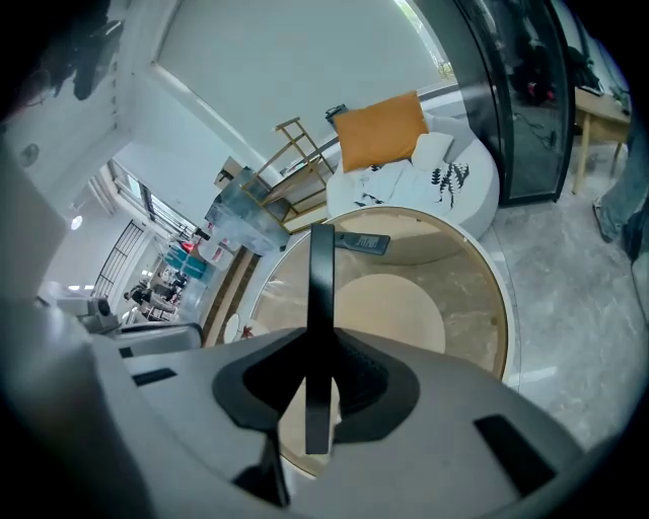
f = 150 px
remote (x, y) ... [362, 243]
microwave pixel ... no microwave visible
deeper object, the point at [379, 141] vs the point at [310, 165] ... point at [310, 165]
